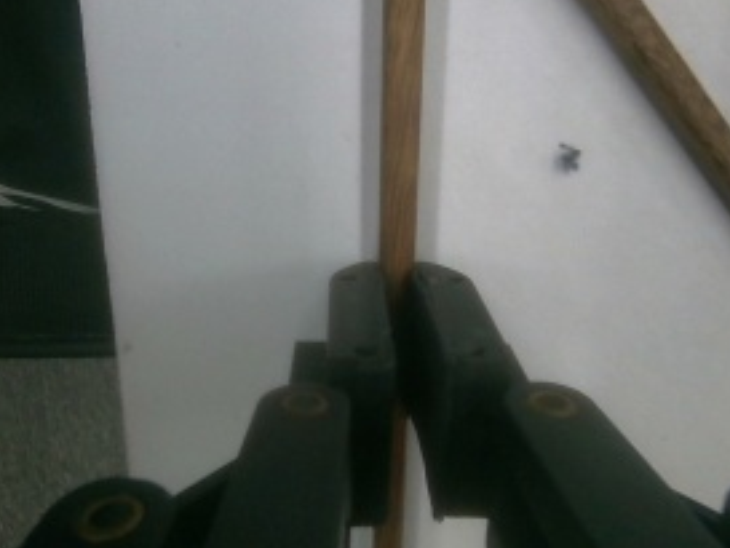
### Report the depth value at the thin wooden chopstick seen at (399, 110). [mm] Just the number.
104

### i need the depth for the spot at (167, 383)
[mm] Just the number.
115

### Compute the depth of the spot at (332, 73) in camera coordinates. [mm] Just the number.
105

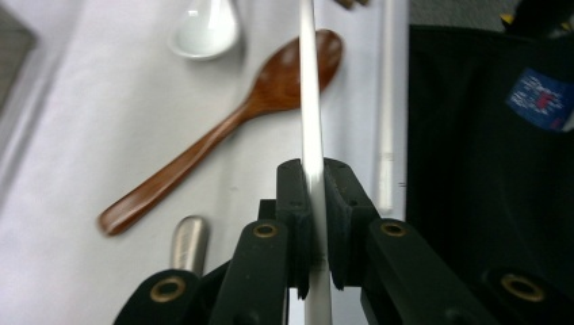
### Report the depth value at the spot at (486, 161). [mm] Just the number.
209

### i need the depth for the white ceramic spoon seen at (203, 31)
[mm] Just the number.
193

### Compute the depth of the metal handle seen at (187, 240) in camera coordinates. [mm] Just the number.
164

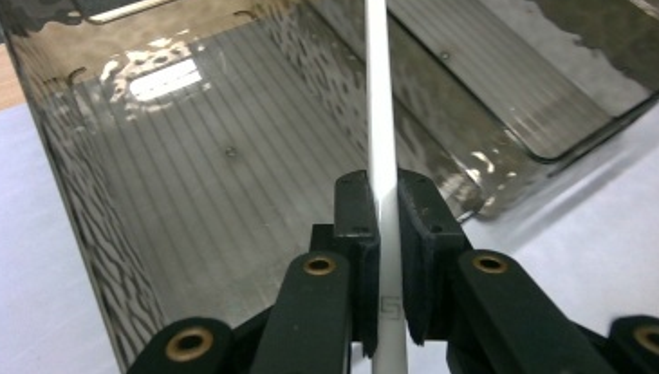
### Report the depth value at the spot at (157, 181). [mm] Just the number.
252

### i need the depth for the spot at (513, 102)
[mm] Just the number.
291

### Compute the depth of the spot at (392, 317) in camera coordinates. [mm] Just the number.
87

